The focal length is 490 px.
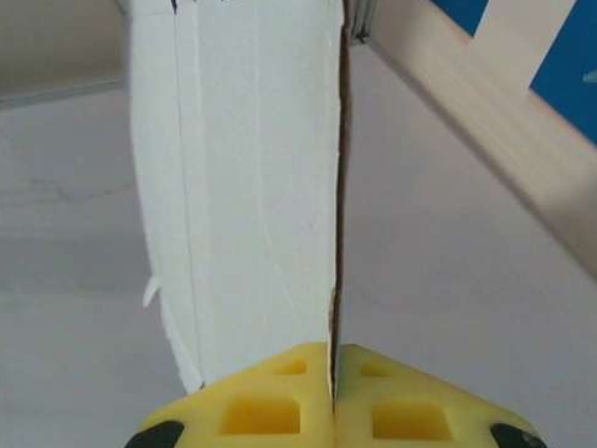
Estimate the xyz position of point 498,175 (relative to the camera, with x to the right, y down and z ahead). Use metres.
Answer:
(0.303, -0.073, 0.716)

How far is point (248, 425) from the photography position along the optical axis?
75 millimetres

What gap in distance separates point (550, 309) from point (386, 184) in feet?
0.86

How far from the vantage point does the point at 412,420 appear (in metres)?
0.07

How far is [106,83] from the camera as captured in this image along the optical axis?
77.6 cm

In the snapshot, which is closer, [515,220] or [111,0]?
[515,220]

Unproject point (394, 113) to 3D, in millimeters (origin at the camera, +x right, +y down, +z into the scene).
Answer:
(156, -179, 775)

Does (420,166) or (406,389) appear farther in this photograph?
(420,166)

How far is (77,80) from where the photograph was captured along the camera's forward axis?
79.6 cm

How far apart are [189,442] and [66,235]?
57.1cm

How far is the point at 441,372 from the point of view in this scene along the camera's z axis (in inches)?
20.25

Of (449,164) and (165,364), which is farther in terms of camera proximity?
(449,164)

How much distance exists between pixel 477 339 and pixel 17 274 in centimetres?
50.4

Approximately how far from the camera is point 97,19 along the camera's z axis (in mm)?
739

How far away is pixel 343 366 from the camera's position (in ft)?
0.27

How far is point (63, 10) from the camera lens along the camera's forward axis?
0.71 meters

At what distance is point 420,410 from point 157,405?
0.45 meters
